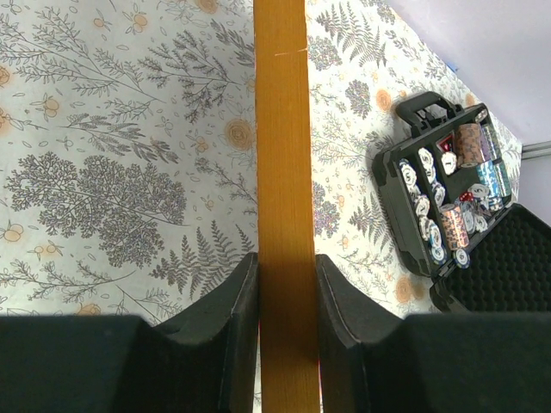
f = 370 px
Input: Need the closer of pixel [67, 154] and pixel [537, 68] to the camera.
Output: It looks like pixel [67, 154] is nearer.
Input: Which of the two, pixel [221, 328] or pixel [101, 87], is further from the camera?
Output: Pixel [101, 87], it's more distant.
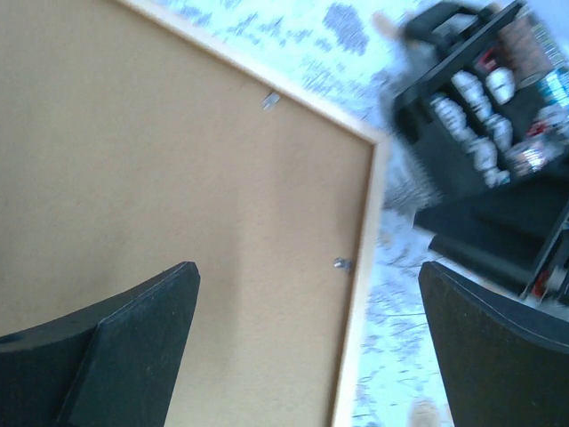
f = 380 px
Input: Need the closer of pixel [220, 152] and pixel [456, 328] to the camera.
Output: It looks like pixel [456, 328] is nearer.
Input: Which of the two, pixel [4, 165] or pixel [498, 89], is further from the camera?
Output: Pixel [498, 89], it's more distant.
